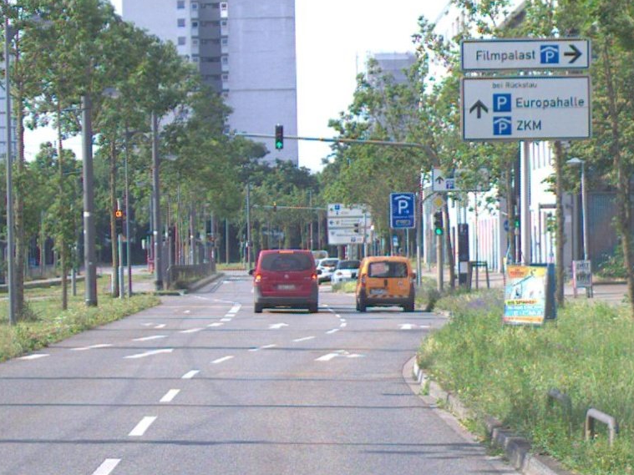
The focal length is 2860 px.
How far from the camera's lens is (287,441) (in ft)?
81.3

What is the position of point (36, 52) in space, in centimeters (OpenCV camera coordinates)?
(-601, -395, 6142)

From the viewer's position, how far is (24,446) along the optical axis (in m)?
23.6

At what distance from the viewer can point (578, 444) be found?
65.3ft

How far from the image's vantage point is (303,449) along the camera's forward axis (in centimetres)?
2346

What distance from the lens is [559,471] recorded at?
19865 mm

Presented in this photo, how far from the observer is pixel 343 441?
2474cm

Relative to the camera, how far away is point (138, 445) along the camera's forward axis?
23817 millimetres

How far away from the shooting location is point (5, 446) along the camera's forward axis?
77.3ft

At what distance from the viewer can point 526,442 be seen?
2250cm
